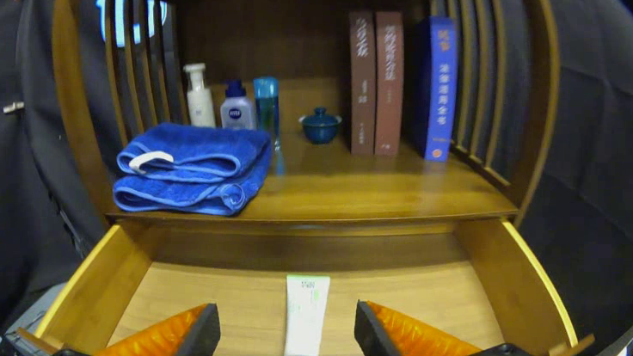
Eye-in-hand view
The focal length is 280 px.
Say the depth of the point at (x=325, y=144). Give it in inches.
20 inches

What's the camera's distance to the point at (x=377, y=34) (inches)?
14 inches

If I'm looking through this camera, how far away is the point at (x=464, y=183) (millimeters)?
355 millimeters

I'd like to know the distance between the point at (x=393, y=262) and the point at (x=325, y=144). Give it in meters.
0.26 meters

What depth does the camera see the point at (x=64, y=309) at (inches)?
6 inches

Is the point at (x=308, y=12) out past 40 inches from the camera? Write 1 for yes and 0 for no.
0

